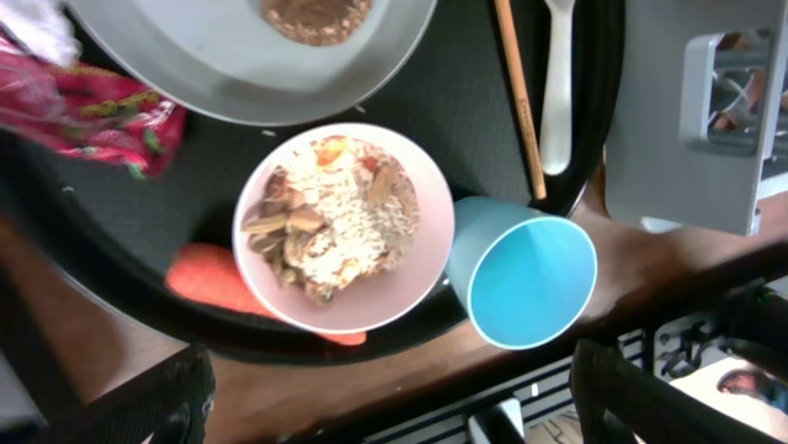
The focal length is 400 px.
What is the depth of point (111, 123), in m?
0.192
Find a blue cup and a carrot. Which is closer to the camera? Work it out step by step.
Blue cup: at (521, 267), depth ≈ 26.5 cm
Carrot: at (203, 275), depth ≈ 21.8 cm
Compare the depths: 21.8 < 26.5
Closer: carrot
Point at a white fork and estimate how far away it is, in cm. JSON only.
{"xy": [557, 109], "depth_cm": 26.6}
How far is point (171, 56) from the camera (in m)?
0.206
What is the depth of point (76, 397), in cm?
25.1
